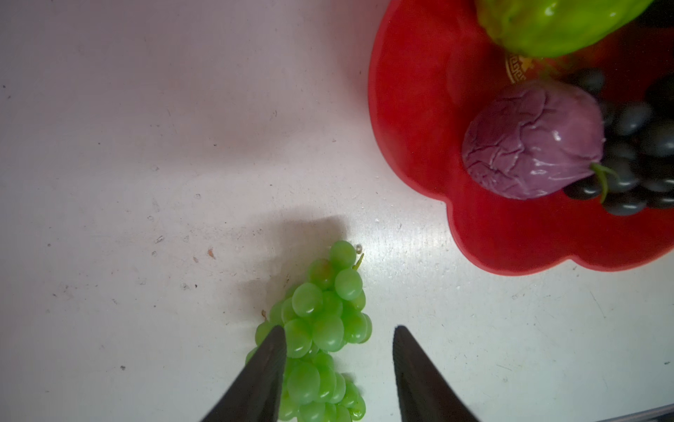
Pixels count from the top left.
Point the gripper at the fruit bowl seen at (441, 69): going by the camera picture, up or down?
up
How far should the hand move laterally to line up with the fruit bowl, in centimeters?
right: 6.3 centimetres
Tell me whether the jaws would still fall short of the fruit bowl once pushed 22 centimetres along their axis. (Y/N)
N
